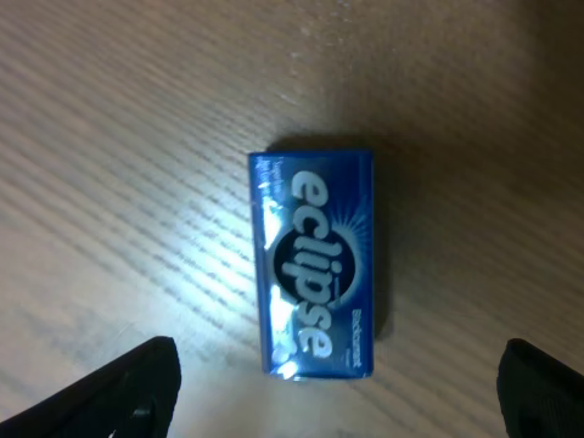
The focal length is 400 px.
(1) Advance the TCP 6.6 centimeters along its approach direction: would it remain short of the blue wrapper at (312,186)?
Solution: no
(2) which direction should the robot hand go, and how much, to face the blue wrapper straight on
Solution: 0.6 centimeters to the left; 2.9 centimeters up
